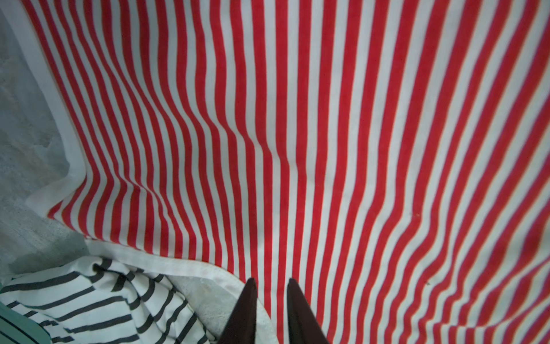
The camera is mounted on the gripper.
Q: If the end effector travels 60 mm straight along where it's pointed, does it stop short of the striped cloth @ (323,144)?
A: No
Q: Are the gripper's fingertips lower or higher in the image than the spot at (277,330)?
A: Higher
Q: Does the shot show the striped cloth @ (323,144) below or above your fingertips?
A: Above
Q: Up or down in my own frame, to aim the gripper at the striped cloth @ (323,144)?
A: Up
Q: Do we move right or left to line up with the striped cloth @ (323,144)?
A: right
